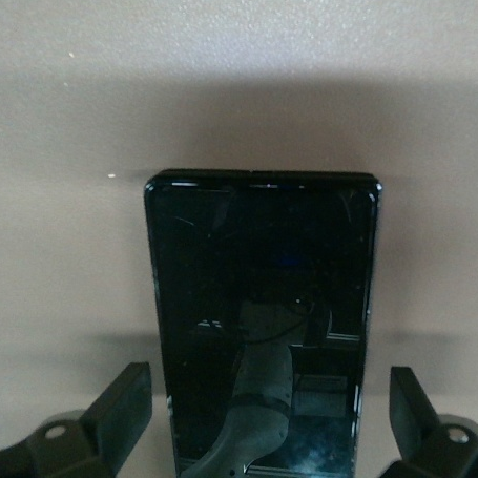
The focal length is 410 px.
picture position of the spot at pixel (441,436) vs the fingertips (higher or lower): lower
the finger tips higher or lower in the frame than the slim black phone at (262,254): lower
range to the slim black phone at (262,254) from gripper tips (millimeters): 63
